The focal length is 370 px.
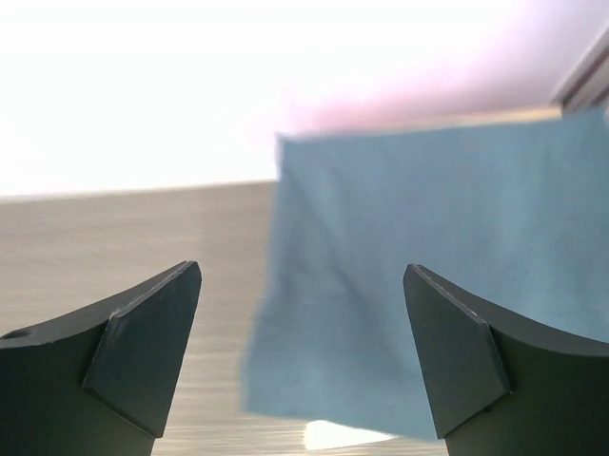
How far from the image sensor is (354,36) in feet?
0.92

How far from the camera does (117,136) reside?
39.5 cm

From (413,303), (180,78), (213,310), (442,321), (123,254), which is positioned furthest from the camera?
(123,254)

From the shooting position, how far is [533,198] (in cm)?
27.1

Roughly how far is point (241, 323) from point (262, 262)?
0.229 feet

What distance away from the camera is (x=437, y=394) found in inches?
4.45

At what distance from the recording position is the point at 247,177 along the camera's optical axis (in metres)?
0.46

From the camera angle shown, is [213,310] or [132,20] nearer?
[132,20]

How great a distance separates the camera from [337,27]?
0.27 m

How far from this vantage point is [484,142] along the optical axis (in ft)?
0.96

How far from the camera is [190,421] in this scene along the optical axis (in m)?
0.37

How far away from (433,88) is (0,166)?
1.653 ft

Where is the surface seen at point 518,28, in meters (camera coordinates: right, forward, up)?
(0.159, 0.276, 0.150)

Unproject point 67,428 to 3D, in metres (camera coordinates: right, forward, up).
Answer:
(-0.047, 0.072, -0.039)

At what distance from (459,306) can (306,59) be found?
0.855 ft

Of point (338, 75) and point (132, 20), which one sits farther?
point (338, 75)

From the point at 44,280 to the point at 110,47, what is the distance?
0.31 m

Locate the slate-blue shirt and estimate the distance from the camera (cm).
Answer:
(447,209), 27.6 cm
